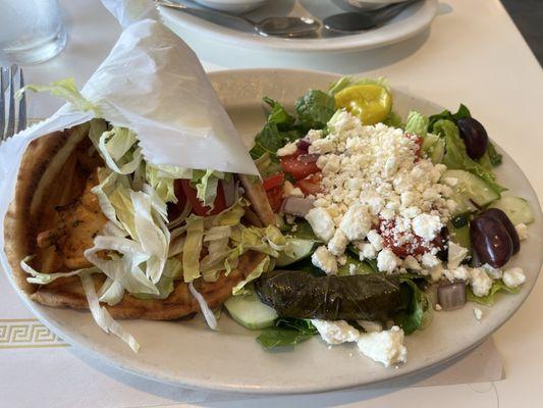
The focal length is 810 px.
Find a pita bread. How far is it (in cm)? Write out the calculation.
Location: (63, 187)
Edges: (16, 193), (228, 297)
Apparent size = sqrt((228 - 16)^2 + (297 - 193)^2) = 236 px
Physical size ≈ 12.7 cm
Distance from the camera = focal length * physical size / apparent size = 810 * 12.7 / 236 = 43.6 cm
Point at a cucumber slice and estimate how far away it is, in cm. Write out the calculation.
Location: (470, 190)
Edges: (443, 174), (491, 201)
Apparent size = sqrt((491 - 443)^2 + (201 - 174)^2) = 55 px
Physical size ≈ 3.3 cm
Distance from the camera = focal length * physical size / apparent size = 810 * 3.3 / 55 = 48.6 cm
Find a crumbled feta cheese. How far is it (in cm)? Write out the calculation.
Location: (384, 346)
Edges: (358, 342), (406, 350)
Apparent size = sqrt((406 - 358)^2 + (350 - 342)^2) = 49 px
Physical size ≈ 2.5 cm
Distance from the camera = focal length * physical size / apparent size = 810 * 2.5 / 49 = 41.3 cm
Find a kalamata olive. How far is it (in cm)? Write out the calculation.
Location: (490, 241)
Edges: (477, 216), (503, 264)
Apparent size = sqrt((503 - 477)^2 + (264 - 216)^2) = 55 px
Physical size ≈ 3.0 cm
Distance from the camera = focal length * physical size / apparent size = 810 * 3.0 / 55 = 44.2 cm
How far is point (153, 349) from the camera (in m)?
0.407
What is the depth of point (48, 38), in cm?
60.1
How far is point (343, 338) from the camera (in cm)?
41.7
